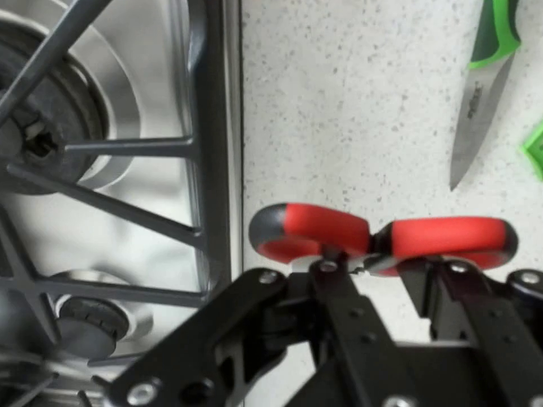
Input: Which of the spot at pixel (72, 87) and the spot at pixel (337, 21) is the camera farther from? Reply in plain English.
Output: the spot at pixel (72, 87)
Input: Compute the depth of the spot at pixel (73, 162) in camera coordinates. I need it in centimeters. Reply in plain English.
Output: 28.3 centimetres from the camera.
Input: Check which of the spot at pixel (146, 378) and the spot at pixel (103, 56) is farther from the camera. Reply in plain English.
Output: The spot at pixel (103, 56) is further.
